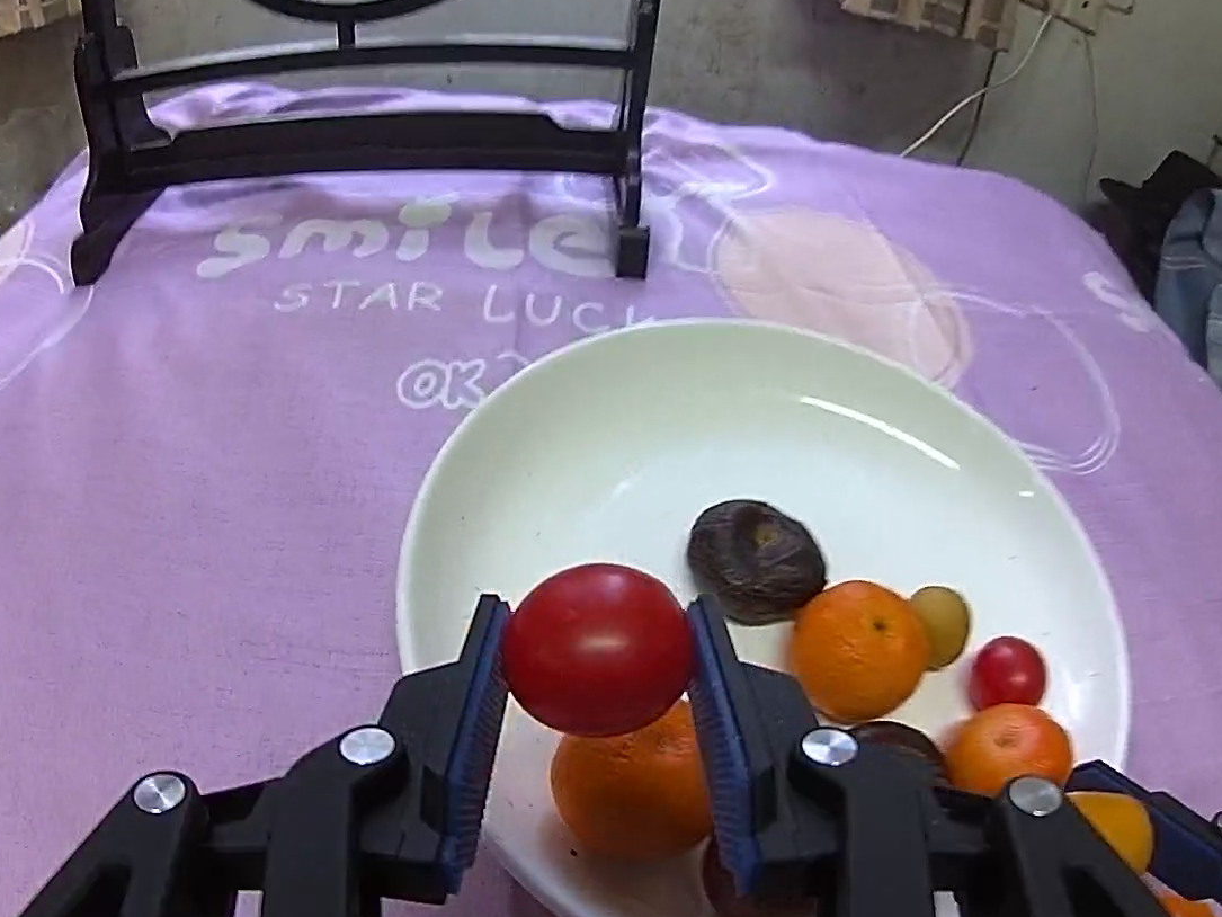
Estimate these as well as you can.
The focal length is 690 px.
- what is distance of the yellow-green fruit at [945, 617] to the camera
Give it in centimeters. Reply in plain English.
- The yellow-green fruit at [945, 617] is at a depth of 20.5 centimeters.
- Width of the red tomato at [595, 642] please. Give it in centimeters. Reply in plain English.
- A gripper closing on the red tomato at [595, 642] needs an opening of about 3.0 centimeters.
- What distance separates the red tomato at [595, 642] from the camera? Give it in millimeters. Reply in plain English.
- From the viewpoint of this photo, the red tomato at [595, 642] is 102 millimeters away.
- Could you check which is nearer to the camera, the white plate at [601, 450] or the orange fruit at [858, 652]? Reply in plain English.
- In this photo, of the white plate at [601, 450] and the orange fruit at [858, 652], the one closer to the camera is the orange fruit.
